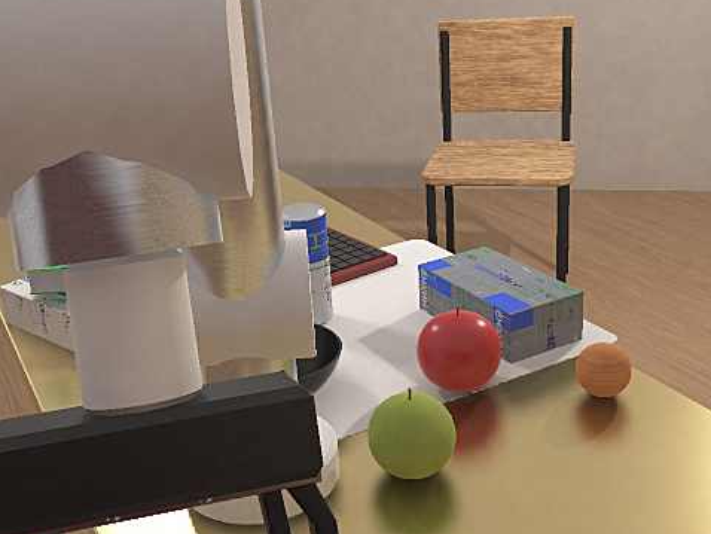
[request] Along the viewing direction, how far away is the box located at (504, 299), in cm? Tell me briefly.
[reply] Roughly 101.2 cm from the viewpoint.
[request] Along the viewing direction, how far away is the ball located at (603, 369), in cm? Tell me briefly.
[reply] Roughly 90.3 cm from the viewpoint.
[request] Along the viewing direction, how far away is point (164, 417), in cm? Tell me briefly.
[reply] Roughly 35.7 cm from the viewpoint.
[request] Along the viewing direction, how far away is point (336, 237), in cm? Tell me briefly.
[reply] Roughly 132.8 cm from the viewpoint.
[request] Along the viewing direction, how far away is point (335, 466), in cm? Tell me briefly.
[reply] Roughly 81.2 cm from the viewpoint.
